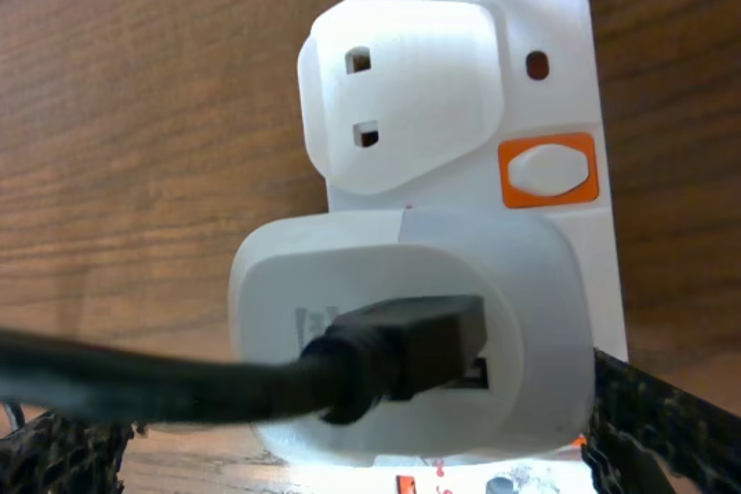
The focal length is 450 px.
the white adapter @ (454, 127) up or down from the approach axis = up
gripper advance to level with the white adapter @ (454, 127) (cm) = 3.2
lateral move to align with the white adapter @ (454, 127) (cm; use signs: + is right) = 2.8
